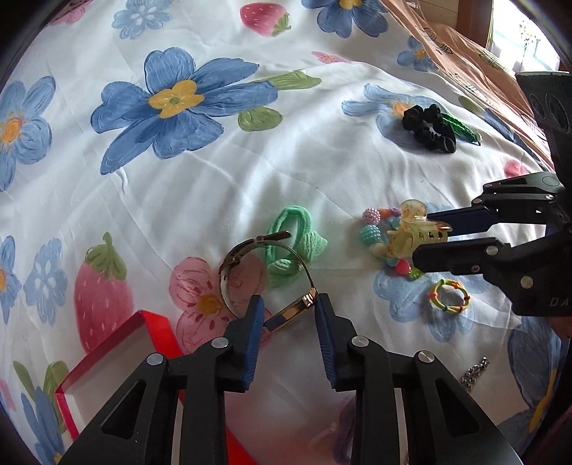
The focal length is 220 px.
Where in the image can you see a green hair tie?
(293, 239)

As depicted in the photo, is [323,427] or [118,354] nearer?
[323,427]

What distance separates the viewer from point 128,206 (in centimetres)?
17.1

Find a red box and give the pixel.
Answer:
(107,354)

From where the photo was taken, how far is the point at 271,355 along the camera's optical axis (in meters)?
0.121

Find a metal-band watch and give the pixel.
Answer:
(246, 264)

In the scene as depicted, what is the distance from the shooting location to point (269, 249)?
0.138 m

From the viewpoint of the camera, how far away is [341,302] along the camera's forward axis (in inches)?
5.10

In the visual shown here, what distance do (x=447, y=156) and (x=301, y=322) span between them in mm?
214

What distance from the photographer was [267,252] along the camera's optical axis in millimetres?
139

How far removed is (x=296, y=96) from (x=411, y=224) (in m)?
0.226

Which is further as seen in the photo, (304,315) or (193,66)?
(193,66)

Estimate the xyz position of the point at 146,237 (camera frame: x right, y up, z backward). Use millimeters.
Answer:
(-120, 6, -156)

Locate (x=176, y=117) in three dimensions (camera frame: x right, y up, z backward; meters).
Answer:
(-0.153, 0.173, -0.233)

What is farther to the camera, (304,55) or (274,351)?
(304,55)

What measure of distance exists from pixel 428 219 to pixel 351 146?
0.098m

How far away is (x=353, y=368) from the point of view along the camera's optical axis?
0.217ft

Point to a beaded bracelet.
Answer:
(371, 229)

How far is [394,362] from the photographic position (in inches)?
2.60

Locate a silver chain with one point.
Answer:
(475, 370)

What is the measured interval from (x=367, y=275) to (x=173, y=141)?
0.813ft

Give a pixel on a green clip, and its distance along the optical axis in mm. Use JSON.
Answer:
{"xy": [461, 127], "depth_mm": 193}

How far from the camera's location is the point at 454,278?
0.126m
